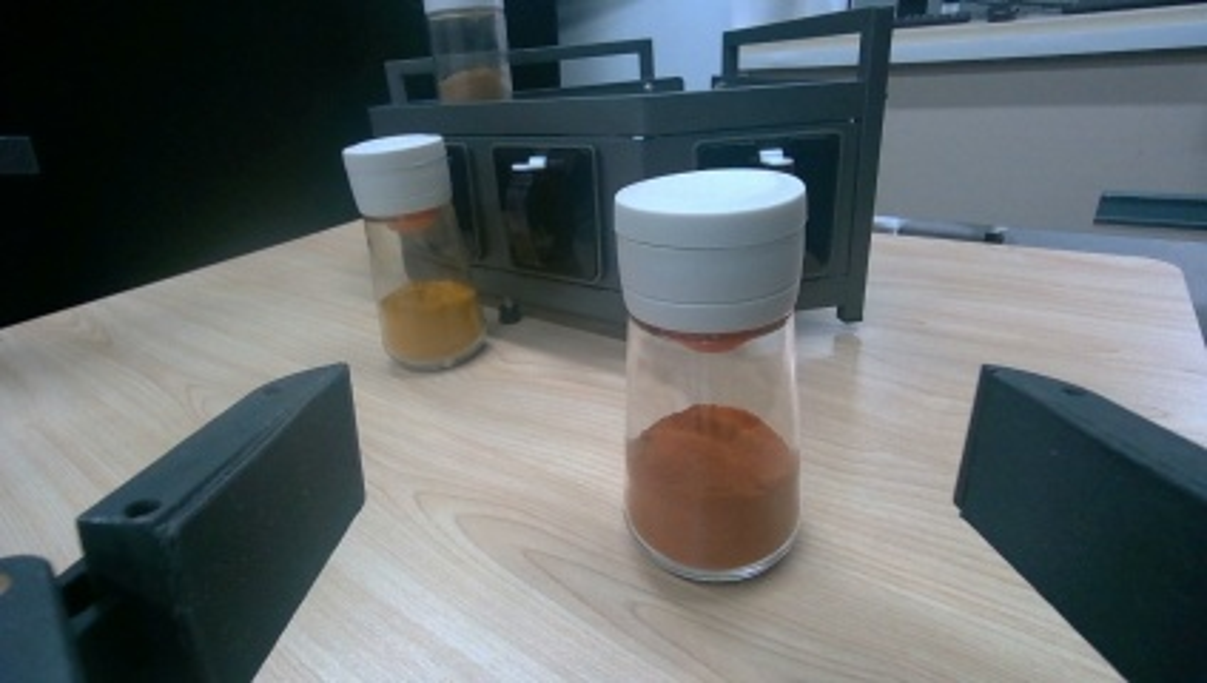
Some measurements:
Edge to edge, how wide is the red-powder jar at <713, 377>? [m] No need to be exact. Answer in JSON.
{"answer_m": 0.06}
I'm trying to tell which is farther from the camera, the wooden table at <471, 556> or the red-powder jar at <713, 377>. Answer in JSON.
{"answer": "wooden table"}
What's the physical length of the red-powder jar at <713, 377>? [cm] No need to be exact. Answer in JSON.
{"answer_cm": 15}
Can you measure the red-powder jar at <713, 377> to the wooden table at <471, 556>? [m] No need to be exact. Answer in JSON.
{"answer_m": 0.14}
